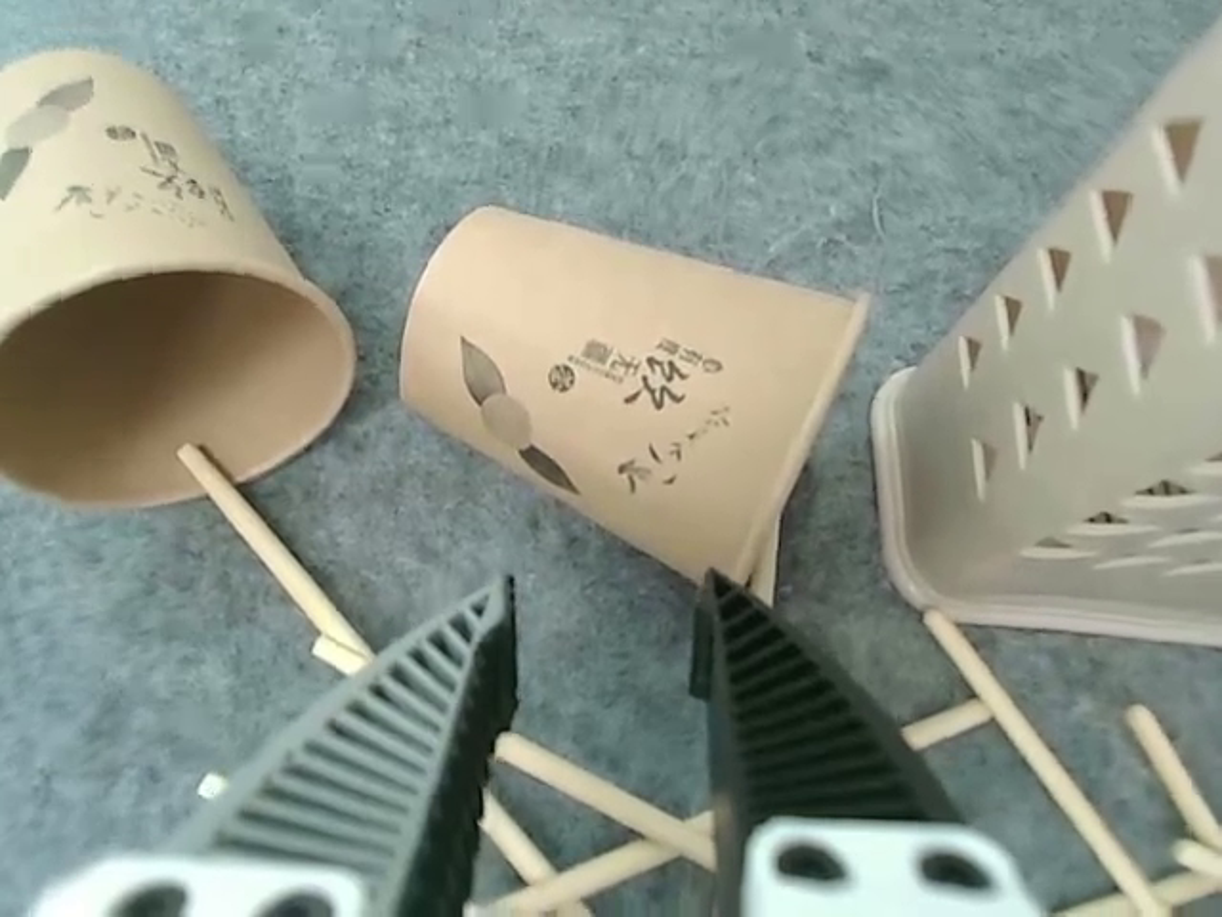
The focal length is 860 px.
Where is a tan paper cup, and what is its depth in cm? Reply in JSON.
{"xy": [163, 325], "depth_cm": 21.9}
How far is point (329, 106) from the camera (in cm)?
25.7
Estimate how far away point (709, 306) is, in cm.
16.6
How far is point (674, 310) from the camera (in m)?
0.17
